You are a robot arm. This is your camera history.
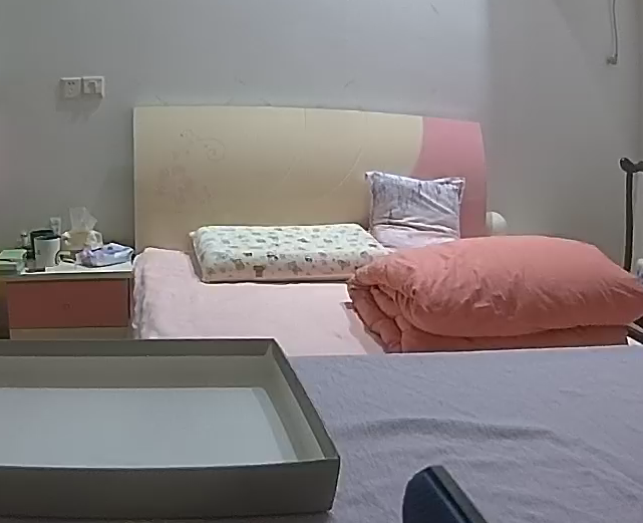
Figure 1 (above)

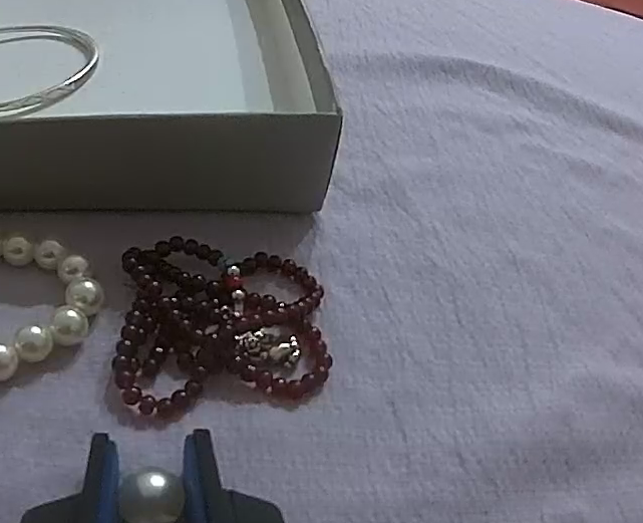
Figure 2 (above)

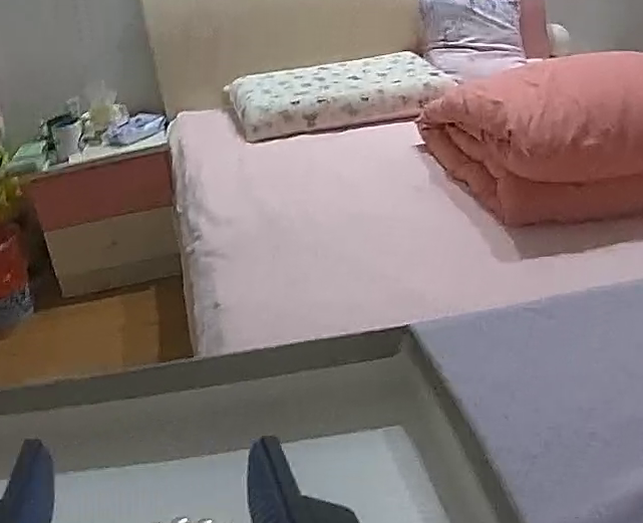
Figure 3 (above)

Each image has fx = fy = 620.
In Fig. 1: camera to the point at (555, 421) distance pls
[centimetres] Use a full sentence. Along the camera's viewing axis, the point at (555, 421) is 47 cm out.
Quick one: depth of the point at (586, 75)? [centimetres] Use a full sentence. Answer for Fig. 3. Measured from the camera, the point at (586, 75) is 115 cm away.
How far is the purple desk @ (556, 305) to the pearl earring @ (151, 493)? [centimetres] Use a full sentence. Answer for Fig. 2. A straight line from the purple desk @ (556, 305) to the pearl earring @ (151, 493) would be 13 cm long.
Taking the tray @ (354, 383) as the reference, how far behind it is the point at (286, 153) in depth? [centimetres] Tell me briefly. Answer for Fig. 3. Depth-wise, the point at (286, 153) exceeds the tray @ (354, 383) by 131 cm.
